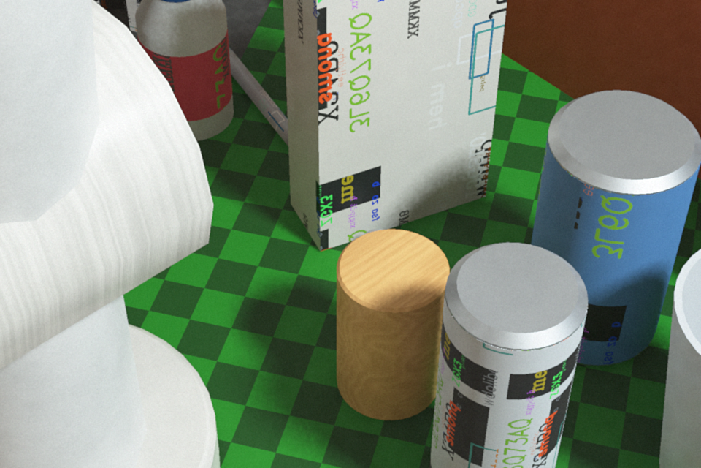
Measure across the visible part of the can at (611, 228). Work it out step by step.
Real span ≈ 6.4 cm
Opposite edges: (537, 209), (677, 246)
Apparent span = √((677 − 537)² + (246 − 209)²) = 145 px
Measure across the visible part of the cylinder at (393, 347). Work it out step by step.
Real span ≈ 9.0 cm
Opposite edges: (393, 229), (393, 420)
Apparent span = 420 − 229 = 191 px
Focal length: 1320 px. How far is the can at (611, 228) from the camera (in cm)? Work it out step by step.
Distance from the camera = focal length × real span ÷ apparent span = 1320 × 6.4 ÷ 145 = 58.3 cm
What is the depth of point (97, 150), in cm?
42.7
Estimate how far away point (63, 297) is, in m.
0.43
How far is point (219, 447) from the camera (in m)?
0.60
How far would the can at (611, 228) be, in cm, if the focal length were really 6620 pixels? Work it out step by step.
Distance from the camera = focal length × real span ÷ apparent span = 6620 × 6.4 ÷ 145 = 292.2 cm
